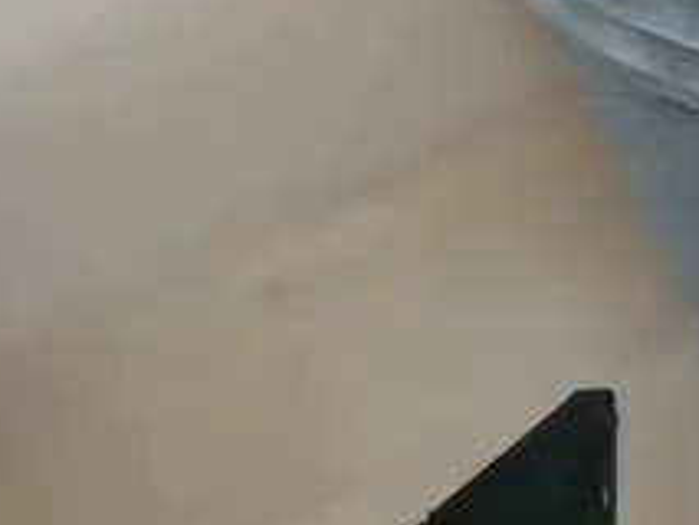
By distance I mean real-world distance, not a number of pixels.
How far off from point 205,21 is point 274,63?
15mm

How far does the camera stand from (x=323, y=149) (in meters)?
0.178

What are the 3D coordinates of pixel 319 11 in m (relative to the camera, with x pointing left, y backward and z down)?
(0.004, -0.184, -0.042)

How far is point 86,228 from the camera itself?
0.617 feet

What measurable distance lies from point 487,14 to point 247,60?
0.135ft

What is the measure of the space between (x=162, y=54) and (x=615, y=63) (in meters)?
0.077

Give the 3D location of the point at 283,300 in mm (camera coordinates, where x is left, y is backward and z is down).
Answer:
(9, -175, 6)

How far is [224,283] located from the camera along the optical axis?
178 millimetres

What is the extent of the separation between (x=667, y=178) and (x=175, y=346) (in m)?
0.082

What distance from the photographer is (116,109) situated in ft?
0.628

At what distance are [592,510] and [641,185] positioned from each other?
91 mm

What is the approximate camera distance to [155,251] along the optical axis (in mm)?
183

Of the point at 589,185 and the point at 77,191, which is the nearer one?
the point at 589,185

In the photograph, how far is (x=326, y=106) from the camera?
0.590 ft

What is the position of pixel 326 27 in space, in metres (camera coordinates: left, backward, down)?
(0.003, -0.183, -0.039)

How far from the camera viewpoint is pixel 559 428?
0.088 meters

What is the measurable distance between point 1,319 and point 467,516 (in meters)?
0.131

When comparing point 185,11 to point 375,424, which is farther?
point 185,11

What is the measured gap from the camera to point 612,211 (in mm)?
161

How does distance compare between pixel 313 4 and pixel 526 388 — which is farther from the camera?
pixel 313 4

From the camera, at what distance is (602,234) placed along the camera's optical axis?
16.1 cm
